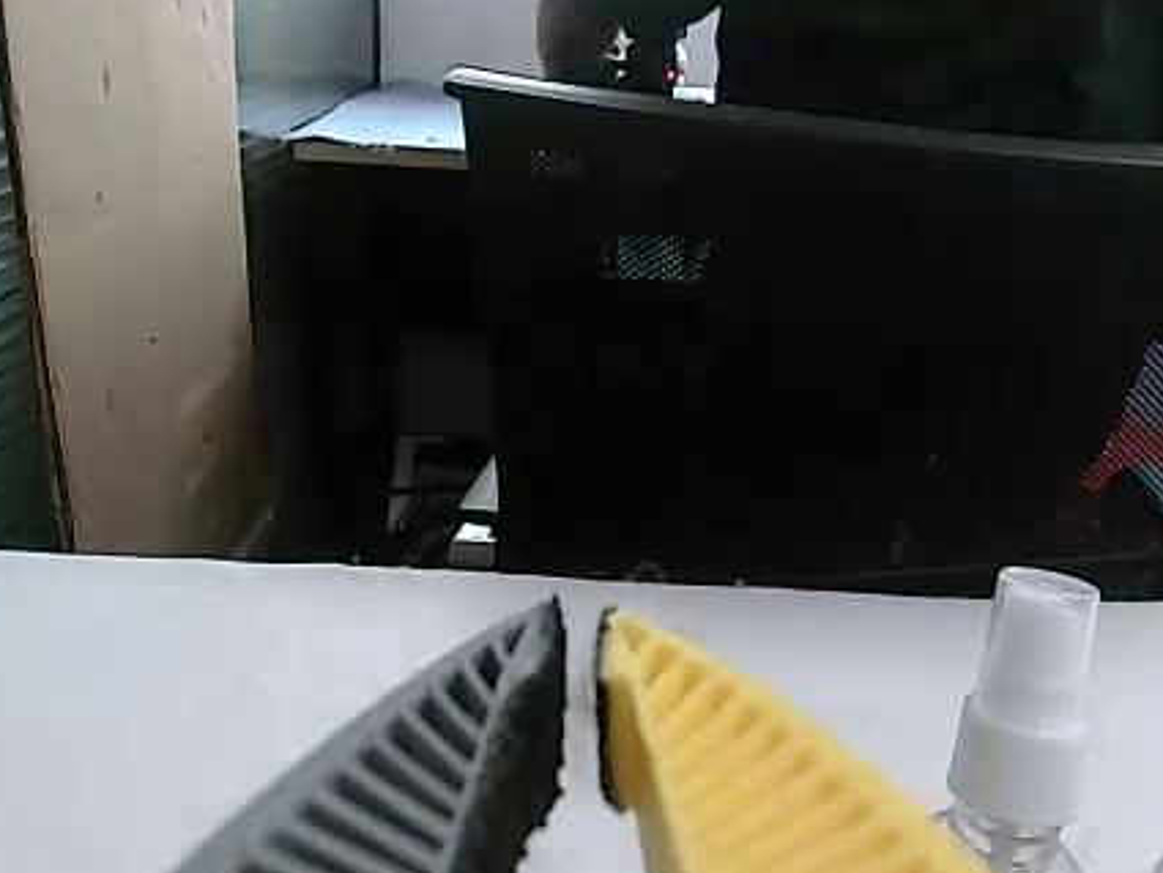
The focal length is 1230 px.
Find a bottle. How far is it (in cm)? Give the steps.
Pixel: (1024, 734)
Opposite edges: (950, 764), (1079, 764)
Apparent span = 1079 - 950 = 129 px
Physical span ≈ 2.2 cm
Depth = focal length * physical span / apparent span = 1230 * 2.2 / 129 = 21.0 cm
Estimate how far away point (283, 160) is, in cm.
156.9
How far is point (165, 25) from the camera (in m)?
1.20
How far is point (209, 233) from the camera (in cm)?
132.9
